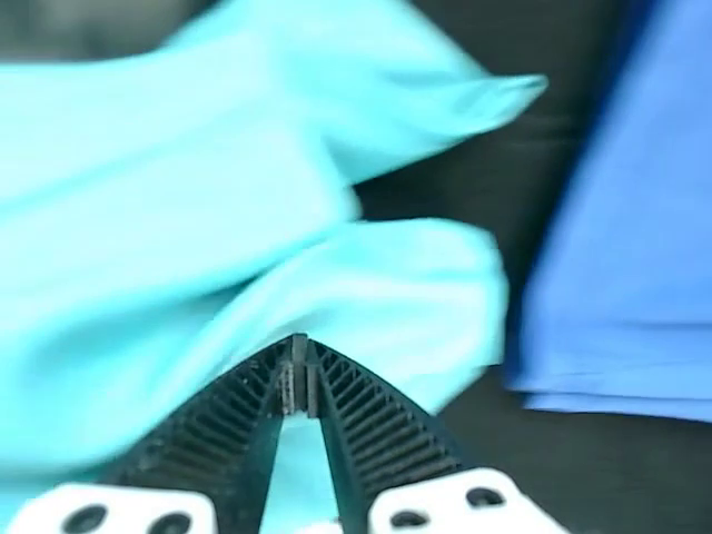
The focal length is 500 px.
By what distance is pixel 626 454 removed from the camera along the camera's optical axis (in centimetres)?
17.3

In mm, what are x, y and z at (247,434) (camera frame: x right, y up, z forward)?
(-18, -32, 93)

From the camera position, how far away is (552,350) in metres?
0.156

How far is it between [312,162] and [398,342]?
0.055 m

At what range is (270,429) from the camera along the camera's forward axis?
108 millimetres

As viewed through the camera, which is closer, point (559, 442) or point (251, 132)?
point (251, 132)

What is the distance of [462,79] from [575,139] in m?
0.038

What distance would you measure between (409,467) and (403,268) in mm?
61

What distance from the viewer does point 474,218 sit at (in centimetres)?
15.4

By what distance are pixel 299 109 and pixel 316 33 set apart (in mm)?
22

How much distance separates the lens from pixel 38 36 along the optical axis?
14.0cm

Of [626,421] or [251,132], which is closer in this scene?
[251,132]

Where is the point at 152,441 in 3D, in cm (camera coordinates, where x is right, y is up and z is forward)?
(-3.3, -3.1, 8.9)

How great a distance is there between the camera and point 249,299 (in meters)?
0.127

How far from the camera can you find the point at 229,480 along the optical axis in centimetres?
8.2

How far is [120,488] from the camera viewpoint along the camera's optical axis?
2.95 inches

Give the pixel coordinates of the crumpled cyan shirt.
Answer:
[168, 223]
